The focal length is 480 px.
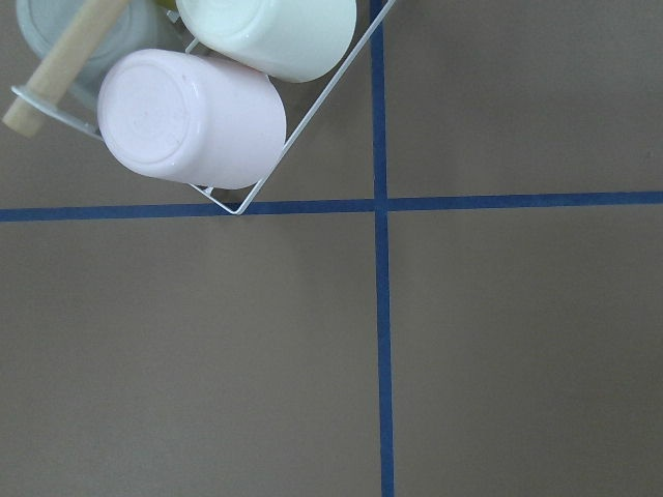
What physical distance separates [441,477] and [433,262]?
0.168 meters

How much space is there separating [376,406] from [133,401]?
0.192 metres

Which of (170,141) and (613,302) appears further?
(613,302)

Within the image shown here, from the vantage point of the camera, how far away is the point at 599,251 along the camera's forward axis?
1.207ft

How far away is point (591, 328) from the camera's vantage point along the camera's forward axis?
0.369 metres

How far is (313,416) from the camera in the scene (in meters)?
0.377

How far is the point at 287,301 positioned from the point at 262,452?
0.397 ft

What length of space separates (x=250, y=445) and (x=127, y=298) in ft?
0.495

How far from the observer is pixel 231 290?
1.239 ft

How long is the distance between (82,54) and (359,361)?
10.72 inches

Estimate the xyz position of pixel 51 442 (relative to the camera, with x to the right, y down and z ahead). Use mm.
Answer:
(-225, 154, 385)

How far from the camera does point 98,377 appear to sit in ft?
1.255

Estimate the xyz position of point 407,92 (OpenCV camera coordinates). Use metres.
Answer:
(0.058, -0.122, 0.371)

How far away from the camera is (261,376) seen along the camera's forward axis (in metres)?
0.378

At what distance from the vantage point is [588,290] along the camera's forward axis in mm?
369

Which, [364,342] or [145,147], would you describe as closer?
[145,147]

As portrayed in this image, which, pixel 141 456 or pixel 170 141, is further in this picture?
pixel 141 456

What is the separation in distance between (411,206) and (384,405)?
0.156m

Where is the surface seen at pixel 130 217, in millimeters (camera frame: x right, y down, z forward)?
(-159, -26, 379)

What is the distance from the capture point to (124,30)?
0.731 feet

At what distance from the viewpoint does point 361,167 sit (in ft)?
1.222
